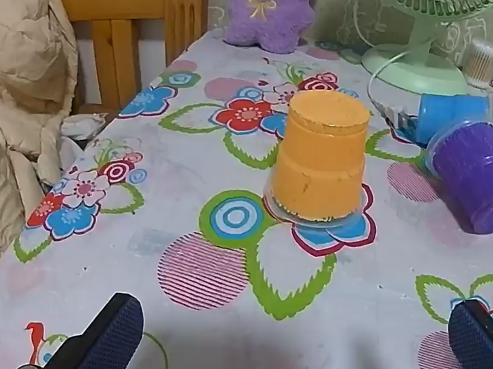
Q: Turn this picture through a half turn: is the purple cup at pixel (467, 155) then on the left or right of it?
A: Left.
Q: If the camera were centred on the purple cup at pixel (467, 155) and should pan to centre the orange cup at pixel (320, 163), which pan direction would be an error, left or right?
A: Right.
